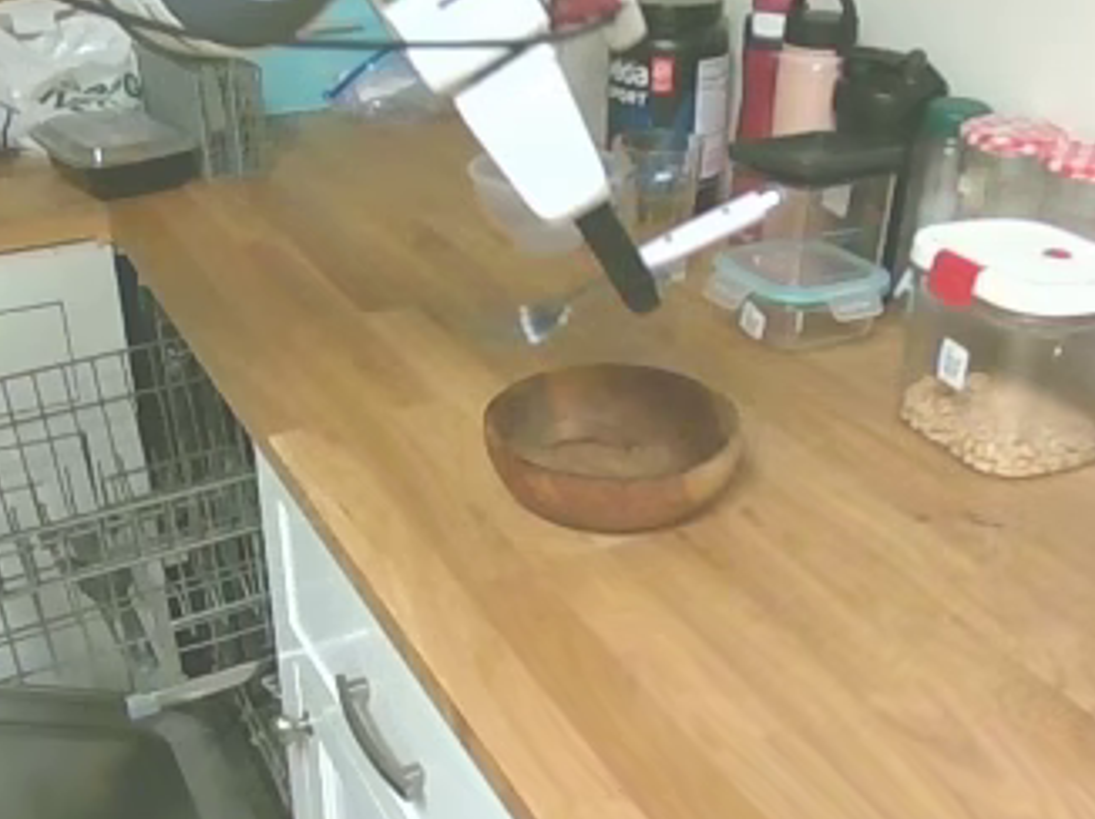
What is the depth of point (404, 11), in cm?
62.6
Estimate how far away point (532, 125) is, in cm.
60.2
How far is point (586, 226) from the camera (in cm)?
71.3
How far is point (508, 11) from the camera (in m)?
0.587
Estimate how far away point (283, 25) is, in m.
0.587
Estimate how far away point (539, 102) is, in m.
0.598
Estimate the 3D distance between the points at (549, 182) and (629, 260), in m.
0.129
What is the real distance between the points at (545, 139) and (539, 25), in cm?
5.0
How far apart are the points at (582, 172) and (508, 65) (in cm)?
5.9
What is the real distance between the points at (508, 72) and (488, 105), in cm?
1.8
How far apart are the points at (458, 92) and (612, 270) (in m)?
0.164
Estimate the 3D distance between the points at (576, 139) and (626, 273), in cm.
14.2
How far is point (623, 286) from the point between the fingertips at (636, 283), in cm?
1.3
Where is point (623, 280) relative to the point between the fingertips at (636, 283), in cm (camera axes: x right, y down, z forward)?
-0.9, 0.0, -1.2
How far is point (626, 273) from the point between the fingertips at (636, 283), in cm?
1.7
